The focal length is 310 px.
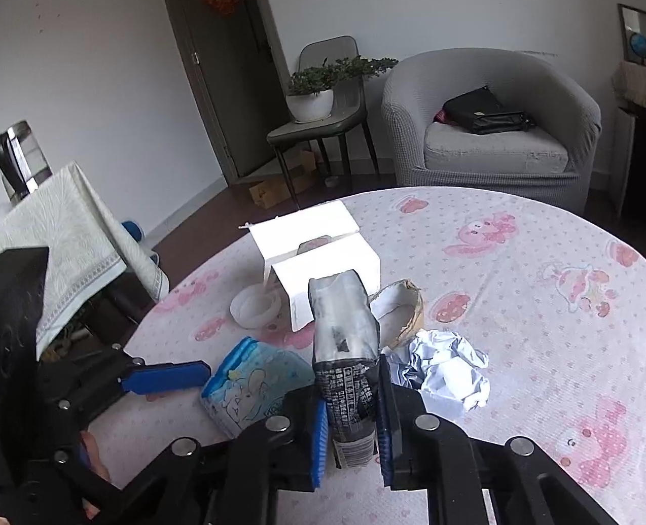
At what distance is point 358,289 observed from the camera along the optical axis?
0.115 m

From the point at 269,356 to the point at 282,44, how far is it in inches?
73.05

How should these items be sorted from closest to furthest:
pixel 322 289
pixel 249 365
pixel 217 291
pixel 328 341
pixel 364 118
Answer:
pixel 328 341, pixel 322 289, pixel 249 365, pixel 217 291, pixel 364 118

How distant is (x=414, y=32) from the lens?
3.730 feet

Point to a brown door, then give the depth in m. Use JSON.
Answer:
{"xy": [216, 62], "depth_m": 2.009}

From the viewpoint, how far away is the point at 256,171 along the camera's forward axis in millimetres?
2485

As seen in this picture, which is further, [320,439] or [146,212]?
[146,212]

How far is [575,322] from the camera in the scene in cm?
14.6

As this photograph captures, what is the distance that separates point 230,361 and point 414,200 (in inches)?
9.47

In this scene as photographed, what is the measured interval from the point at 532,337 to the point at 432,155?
2.793ft

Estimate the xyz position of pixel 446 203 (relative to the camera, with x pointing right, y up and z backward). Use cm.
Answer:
(12.4, 6.2, -29.6)

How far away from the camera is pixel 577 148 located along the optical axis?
66.8cm

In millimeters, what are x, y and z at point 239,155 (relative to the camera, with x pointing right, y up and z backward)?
(-697, 879, -2412)

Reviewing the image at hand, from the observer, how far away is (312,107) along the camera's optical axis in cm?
129.8

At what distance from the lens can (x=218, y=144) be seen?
2262mm

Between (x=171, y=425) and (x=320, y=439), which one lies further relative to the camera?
(x=171, y=425)

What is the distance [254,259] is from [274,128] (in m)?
2.659

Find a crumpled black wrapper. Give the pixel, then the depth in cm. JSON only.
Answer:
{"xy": [345, 346], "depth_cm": 9.1}

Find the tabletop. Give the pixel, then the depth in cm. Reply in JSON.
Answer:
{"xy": [581, 372], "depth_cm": 12.1}

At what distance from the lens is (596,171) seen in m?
1.028

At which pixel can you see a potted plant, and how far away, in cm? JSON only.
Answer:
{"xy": [317, 88], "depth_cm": 114.8}

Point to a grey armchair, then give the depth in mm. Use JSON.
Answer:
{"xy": [490, 128], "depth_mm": 893}
